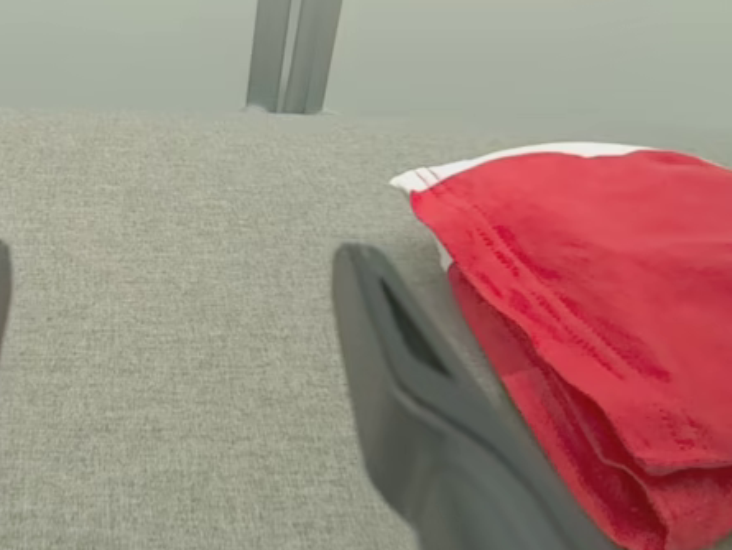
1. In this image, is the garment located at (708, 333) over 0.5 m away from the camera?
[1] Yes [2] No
2
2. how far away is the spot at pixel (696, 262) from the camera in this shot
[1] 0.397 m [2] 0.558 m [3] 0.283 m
3
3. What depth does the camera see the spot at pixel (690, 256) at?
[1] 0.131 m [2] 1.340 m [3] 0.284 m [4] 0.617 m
3
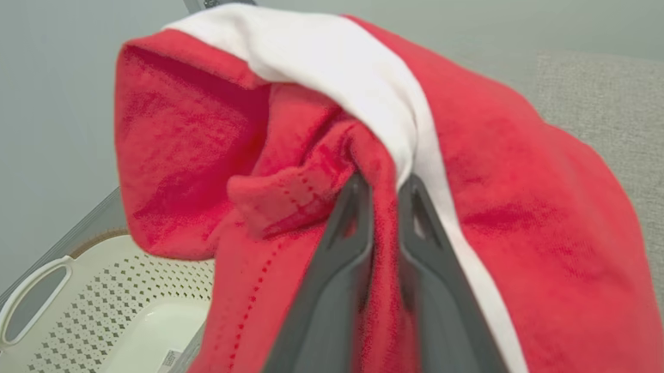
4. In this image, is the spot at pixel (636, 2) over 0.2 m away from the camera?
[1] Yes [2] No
1
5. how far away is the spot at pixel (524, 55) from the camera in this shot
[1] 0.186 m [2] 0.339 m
2
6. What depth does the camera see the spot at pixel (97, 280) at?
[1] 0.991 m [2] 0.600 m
2
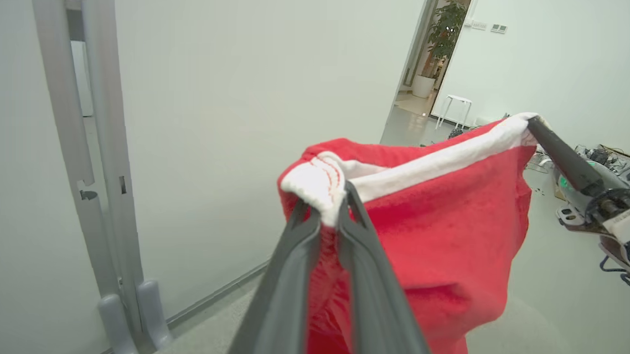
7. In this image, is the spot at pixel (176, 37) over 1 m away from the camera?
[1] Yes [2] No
2
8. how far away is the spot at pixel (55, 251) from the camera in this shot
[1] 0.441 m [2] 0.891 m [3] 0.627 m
1
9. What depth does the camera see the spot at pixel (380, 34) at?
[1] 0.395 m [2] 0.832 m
2
